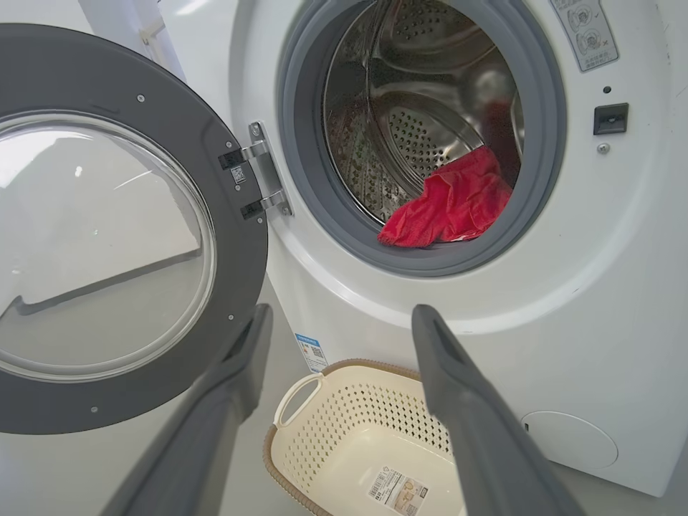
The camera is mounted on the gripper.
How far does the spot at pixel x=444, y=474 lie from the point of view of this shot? 19.4 inches
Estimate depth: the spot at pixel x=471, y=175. 19.2 inches
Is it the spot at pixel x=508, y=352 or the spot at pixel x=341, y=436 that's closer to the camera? the spot at pixel x=508, y=352
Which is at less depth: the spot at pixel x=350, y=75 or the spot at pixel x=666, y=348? the spot at pixel x=666, y=348
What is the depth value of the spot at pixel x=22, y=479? 26.2 inches
